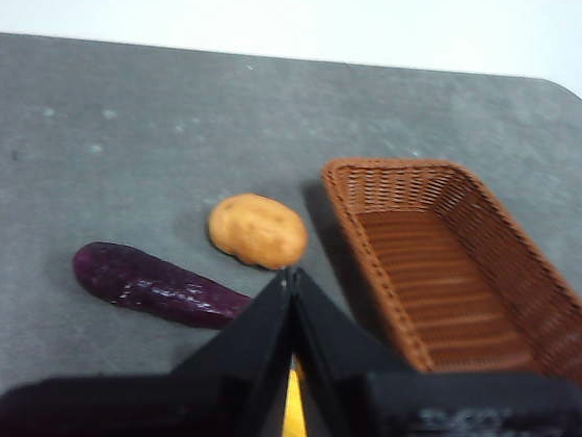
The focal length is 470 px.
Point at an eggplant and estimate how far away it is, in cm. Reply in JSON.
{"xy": [153, 285], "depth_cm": 36.1}
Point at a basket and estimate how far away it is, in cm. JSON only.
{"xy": [449, 261], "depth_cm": 50.4}
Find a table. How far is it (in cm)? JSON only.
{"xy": [106, 146], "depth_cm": 52.0}
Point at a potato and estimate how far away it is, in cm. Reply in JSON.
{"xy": [257, 230], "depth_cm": 40.9}
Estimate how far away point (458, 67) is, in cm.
96.1
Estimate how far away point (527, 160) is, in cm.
74.0
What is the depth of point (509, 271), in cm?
47.1
